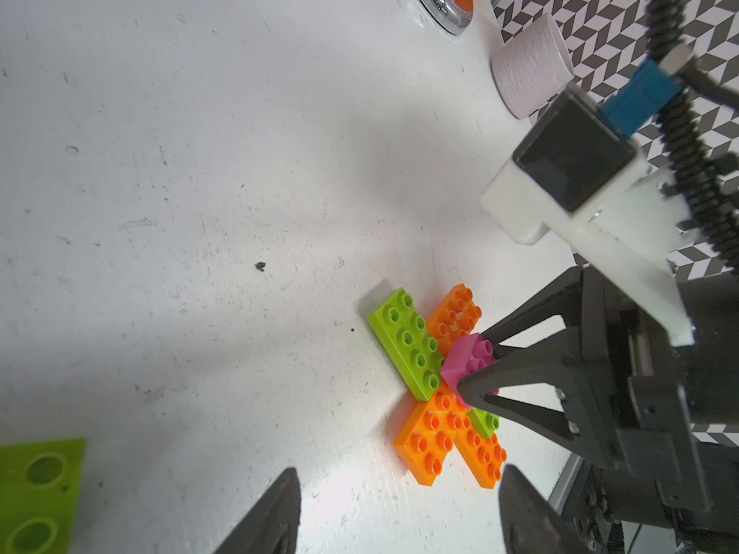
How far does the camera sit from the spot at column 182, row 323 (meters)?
Estimated at 0.134 meters.
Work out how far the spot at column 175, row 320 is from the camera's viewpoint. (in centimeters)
About 13.3 centimeters from the camera.
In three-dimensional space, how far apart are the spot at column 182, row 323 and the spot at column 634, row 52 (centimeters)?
74.0 centimeters
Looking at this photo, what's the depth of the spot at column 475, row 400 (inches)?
Close to 7.1 inches.
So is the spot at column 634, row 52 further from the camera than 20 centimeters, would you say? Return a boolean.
True
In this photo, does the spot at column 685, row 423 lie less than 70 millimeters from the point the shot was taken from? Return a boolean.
False
